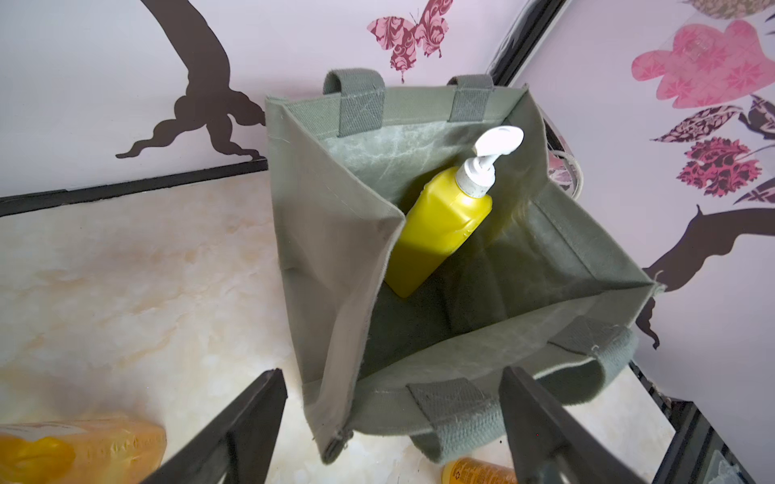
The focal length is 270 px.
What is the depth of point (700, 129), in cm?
43.3
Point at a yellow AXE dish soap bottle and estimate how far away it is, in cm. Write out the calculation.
Location: (453, 205)
Opposite edges: (427, 183), (476, 227)
Size in pixels = √((476 − 427)² + (227 − 183)²) = 66 px
True size ≈ 6.7 cm
Distance = focal length × true size / size in pixels = 270 × 6.7 / 66 = 27.4 cm
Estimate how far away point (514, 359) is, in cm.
17.6
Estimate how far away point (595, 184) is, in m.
0.58
